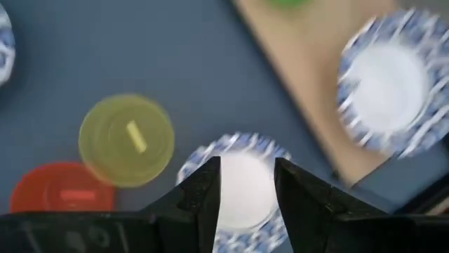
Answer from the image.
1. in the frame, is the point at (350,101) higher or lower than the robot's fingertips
higher
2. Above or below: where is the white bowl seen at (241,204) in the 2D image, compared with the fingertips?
below
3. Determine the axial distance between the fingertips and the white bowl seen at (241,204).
about 19.1 cm
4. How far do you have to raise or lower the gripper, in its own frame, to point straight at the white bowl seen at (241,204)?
down by 17.8 cm
